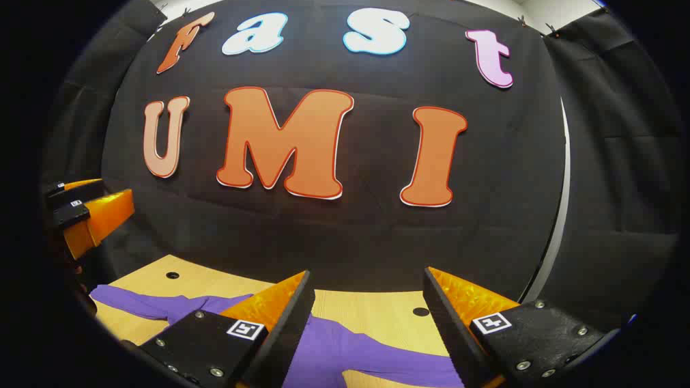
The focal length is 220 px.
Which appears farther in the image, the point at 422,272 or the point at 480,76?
the point at 422,272

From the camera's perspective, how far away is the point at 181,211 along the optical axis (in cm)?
59.0

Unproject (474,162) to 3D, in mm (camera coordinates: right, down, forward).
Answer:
(357, -94, 526)

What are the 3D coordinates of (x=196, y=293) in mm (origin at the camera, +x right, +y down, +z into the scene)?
(-468, 355, 498)

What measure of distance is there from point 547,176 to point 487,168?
11.42 inches

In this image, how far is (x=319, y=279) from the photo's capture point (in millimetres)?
670

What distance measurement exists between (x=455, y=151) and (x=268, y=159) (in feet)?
1.592

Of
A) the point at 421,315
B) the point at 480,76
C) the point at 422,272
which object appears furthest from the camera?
the point at 422,272

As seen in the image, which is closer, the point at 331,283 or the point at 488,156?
the point at 488,156

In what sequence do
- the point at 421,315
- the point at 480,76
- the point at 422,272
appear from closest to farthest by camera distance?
the point at 480,76, the point at 421,315, the point at 422,272

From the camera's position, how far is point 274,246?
0.624 metres

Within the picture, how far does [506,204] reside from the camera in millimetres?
558

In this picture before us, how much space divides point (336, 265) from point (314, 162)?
357 millimetres

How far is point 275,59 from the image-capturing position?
0.466 meters

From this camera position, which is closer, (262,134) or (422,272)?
(262,134)

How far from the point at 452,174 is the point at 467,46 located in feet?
1.473

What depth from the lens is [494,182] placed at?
1.783 feet

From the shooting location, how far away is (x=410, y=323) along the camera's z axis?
0.500 metres

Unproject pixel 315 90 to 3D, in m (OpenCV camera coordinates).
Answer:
(-0.076, -0.284, 0.478)

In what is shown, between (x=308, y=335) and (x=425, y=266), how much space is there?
431 millimetres

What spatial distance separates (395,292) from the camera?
2.245 ft

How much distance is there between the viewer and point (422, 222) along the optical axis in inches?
23.07

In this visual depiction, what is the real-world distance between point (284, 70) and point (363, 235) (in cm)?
55.1
